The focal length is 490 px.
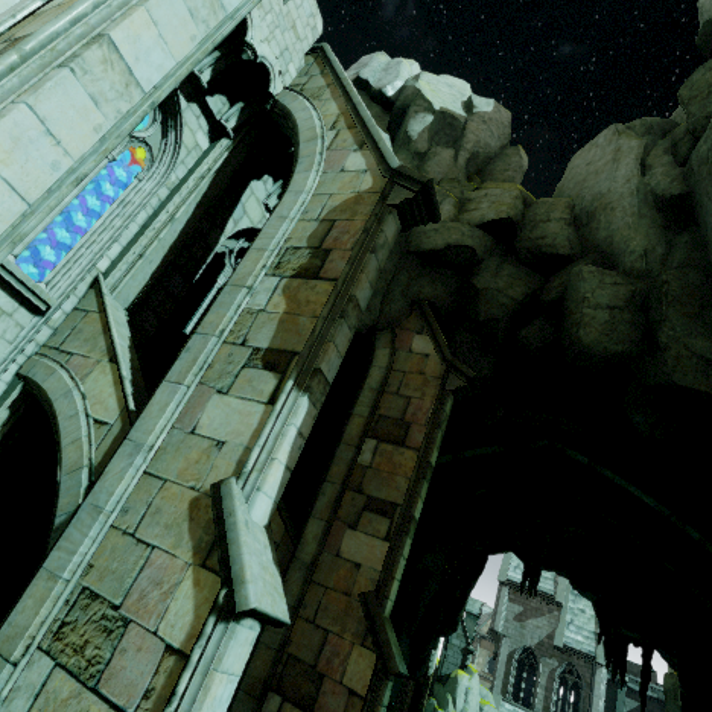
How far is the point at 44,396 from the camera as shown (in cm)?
763

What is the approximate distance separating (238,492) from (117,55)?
14.1ft

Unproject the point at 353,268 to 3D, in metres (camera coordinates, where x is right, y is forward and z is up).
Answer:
(-0.05, 7.13, 1.32)

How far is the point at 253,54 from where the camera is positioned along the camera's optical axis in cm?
1029

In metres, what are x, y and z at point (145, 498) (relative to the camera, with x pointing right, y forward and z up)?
(-2.56, 5.88, -1.69)

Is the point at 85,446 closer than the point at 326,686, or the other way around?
the point at 85,446

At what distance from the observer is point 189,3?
365cm

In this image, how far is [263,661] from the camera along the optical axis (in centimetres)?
996

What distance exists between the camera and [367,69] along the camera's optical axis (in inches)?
787

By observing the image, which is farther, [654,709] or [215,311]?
[654,709]

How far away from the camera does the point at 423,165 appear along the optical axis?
666 inches

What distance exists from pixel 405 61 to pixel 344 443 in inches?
706

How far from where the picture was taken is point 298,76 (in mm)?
11810

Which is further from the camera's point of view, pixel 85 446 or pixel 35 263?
pixel 35 263

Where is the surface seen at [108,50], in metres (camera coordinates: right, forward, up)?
(-1.72, 3.13, 2.13)

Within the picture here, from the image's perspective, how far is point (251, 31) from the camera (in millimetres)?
10265

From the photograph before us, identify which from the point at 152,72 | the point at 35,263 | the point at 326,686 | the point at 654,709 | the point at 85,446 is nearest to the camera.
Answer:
the point at 152,72

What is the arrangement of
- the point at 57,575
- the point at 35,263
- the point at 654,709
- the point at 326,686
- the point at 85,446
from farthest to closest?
the point at 654,709
the point at 35,263
the point at 326,686
the point at 85,446
the point at 57,575

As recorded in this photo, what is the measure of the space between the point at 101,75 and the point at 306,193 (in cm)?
558

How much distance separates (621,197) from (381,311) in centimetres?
693

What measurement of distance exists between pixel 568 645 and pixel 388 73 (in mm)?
45373

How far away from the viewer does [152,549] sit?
215 inches

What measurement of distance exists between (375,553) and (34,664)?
6.66 m
